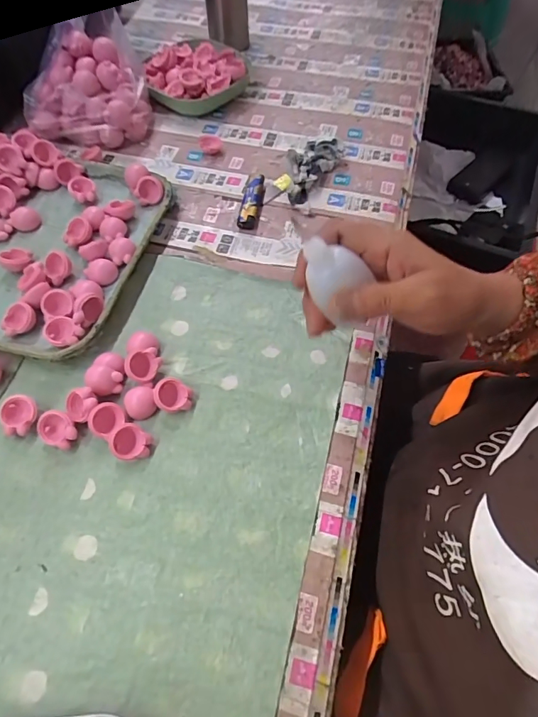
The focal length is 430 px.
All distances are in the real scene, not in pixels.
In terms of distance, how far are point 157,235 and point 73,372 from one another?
0.602 ft

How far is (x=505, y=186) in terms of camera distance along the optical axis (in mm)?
896

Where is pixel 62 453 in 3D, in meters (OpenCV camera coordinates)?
(-0.170, 0.079, 0.353)

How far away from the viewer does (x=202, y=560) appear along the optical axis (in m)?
0.316

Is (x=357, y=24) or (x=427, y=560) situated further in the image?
(x=357, y=24)

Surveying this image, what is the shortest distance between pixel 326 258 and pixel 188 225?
0.252 metres

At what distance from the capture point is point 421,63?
67.4cm

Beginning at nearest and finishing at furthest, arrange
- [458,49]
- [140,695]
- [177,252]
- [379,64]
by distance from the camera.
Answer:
[140,695] < [177,252] < [379,64] < [458,49]

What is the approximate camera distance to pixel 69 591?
1.003 ft

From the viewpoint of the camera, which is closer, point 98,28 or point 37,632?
point 37,632

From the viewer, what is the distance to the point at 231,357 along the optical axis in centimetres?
40.1

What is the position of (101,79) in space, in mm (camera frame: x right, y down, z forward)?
(-198, -331, 509)

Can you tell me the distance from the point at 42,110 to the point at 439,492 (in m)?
0.586

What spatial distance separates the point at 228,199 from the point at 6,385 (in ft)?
1.005

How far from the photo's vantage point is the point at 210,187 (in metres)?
0.515

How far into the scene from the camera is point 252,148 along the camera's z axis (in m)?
0.559

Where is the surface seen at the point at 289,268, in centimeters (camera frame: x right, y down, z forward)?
(2.1, -9.5, 45.5)

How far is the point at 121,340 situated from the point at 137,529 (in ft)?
0.570

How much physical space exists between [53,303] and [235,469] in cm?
23.6

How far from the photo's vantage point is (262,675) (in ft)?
0.920

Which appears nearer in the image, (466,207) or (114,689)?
(114,689)

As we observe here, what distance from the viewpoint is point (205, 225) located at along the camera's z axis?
48.6 cm

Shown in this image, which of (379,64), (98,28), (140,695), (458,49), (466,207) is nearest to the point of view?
(140,695)
